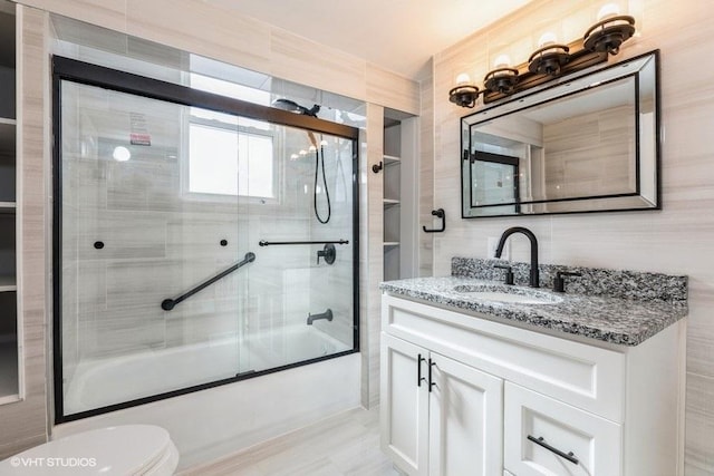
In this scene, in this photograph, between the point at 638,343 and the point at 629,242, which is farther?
the point at 629,242

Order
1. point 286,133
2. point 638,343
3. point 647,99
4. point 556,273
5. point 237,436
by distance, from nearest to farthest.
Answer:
point 638,343
point 647,99
point 556,273
point 237,436
point 286,133

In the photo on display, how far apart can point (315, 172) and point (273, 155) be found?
0.36m

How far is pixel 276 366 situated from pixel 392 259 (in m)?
1.19

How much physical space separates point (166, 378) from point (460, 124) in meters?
2.37

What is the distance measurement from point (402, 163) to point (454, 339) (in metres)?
1.64

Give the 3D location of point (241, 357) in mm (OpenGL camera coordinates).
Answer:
(-770, -796, -2125)

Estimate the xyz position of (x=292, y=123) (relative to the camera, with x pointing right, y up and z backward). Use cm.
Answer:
(-44, 78, -217)

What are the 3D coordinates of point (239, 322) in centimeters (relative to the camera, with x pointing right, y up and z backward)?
(-88, -64, -239)

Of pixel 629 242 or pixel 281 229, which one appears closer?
pixel 629 242

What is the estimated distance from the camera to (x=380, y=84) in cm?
219

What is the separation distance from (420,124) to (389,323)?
5.13 feet

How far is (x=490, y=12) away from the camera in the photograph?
163 cm

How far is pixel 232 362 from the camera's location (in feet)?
6.89

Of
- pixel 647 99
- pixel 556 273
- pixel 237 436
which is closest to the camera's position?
pixel 647 99

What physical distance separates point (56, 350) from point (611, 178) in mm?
2500

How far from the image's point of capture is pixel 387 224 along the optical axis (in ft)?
8.66

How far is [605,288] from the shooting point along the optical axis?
1.29m

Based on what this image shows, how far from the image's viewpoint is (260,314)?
8.13ft

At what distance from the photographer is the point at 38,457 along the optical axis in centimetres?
97

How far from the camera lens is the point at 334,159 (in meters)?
2.54

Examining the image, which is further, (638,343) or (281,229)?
(281,229)

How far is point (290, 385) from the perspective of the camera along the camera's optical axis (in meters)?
1.95
